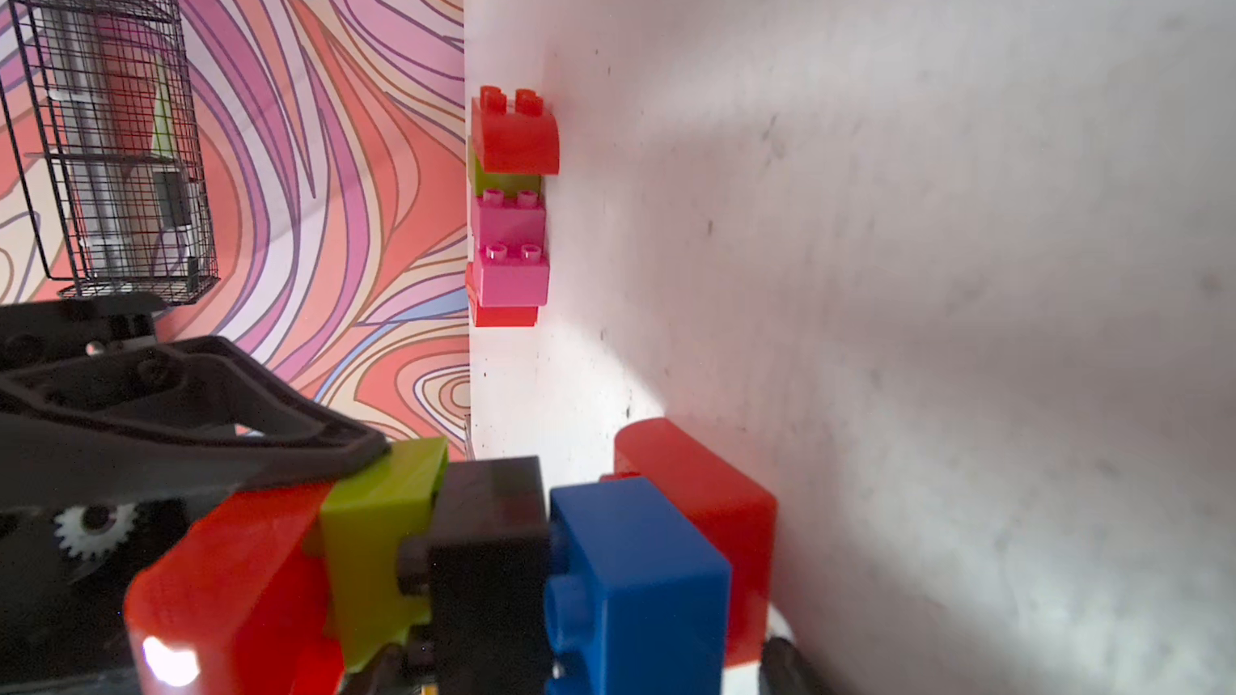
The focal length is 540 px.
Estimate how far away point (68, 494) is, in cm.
10.9
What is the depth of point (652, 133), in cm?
14.2
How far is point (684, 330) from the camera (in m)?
0.130
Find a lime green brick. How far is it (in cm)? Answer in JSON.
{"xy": [375, 511], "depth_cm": 9.8}
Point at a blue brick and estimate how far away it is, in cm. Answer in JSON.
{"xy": [640, 586], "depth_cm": 7.3}
